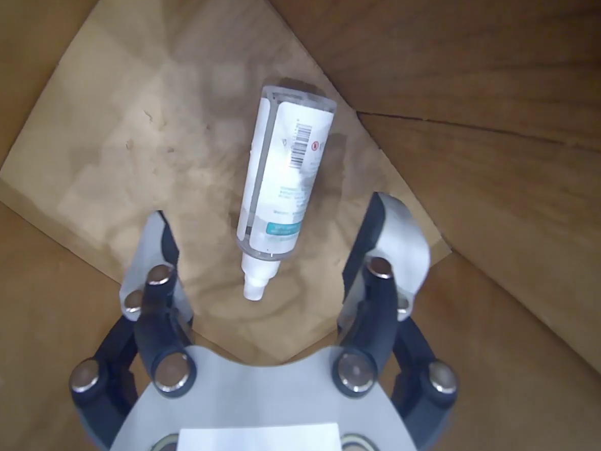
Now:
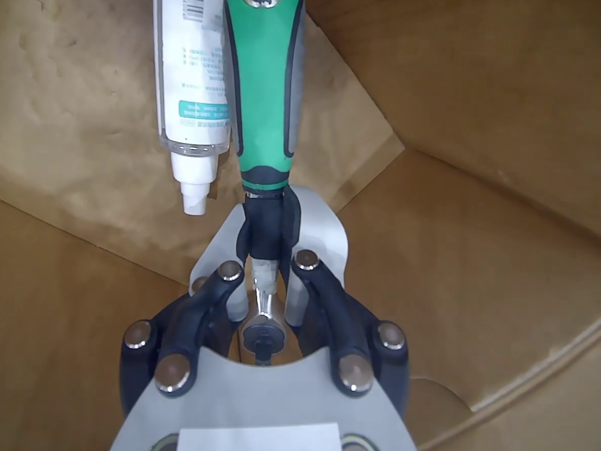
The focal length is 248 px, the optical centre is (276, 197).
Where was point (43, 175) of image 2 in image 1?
[124, 245]
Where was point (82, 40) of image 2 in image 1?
[179, 149]
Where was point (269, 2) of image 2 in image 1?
moved
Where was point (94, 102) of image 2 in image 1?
[179, 196]
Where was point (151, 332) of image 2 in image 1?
on the gripper
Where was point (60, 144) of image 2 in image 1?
[144, 224]
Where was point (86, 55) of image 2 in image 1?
[181, 160]
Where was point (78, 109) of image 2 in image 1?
[165, 199]
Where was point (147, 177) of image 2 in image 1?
[209, 257]
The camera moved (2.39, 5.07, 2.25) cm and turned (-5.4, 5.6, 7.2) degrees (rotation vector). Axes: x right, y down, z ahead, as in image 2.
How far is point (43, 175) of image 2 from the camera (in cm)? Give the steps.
Same point in image 1: (124, 245)
Lens distortion: too large to triangulate
Estimated depth ≈ 15.6 cm
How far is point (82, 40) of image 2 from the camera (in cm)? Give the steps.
Same point in image 1: (179, 149)
Lens distortion: too large to triangulate
Estimated depth ≈ 12.6 cm
